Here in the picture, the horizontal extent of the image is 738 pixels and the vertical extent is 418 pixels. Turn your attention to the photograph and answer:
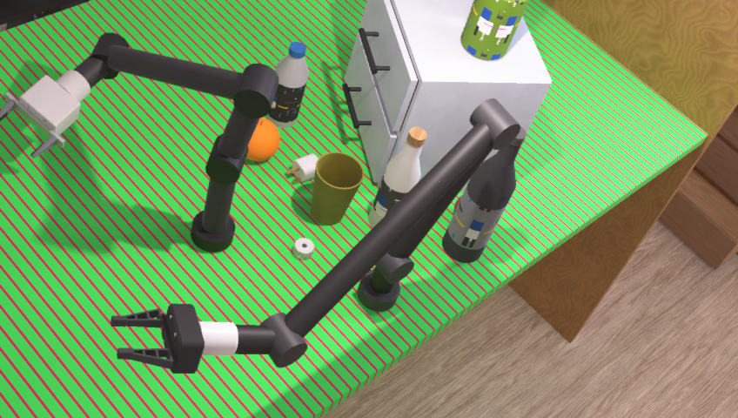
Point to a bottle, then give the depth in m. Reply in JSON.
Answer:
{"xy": [399, 176], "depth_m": 1.779}

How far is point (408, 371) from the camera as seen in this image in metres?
2.709

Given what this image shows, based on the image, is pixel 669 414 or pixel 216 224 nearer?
pixel 216 224

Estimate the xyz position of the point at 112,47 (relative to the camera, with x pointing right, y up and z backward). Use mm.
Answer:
(-430, 271, -1766)

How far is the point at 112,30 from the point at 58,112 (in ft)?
1.333

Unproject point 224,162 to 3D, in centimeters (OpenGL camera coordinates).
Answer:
(-22.0, 7.1, -160.8)

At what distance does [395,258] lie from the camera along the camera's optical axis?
168.8 centimetres

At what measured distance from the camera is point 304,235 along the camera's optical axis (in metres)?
1.840

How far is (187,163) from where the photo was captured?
6.179ft

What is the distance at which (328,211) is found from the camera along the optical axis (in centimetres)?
183.1

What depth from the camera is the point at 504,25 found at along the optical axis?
174.3cm

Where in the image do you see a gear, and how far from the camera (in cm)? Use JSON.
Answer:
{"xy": [303, 248], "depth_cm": 179.7}

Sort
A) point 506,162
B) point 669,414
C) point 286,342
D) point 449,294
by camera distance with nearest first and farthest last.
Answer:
point 286,342, point 506,162, point 449,294, point 669,414

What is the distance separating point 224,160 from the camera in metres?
1.605

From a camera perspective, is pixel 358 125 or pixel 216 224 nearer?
pixel 216 224

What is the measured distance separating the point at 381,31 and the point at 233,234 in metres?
0.452

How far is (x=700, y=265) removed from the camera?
3.205 meters

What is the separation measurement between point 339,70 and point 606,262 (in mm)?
941

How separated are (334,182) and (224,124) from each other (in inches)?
10.03
